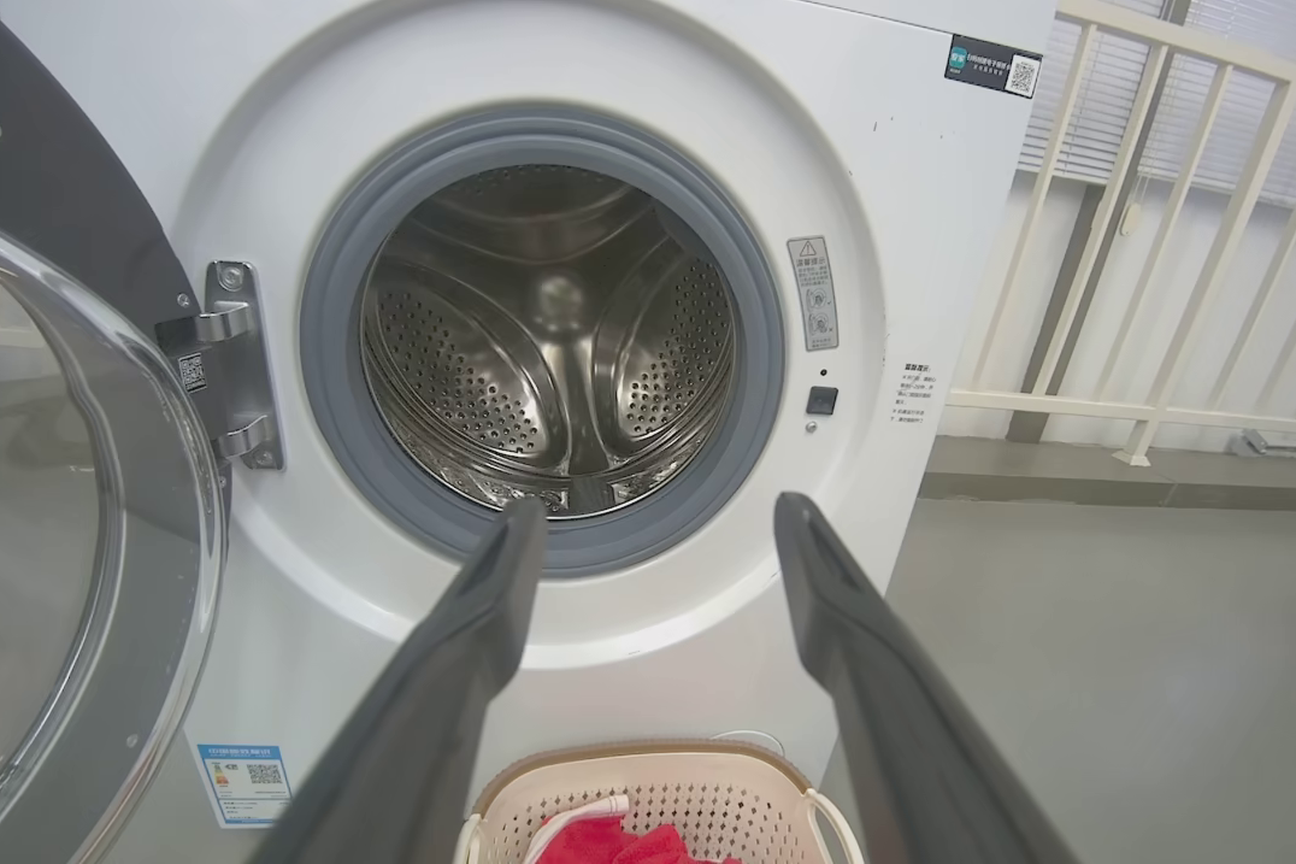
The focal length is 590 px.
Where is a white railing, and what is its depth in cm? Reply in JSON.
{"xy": [1153, 407], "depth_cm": 151.9}
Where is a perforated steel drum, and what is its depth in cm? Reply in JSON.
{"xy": [547, 311], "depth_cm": 71.5}
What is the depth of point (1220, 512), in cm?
144.0
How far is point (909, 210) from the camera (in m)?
0.387
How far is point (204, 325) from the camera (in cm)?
33.3
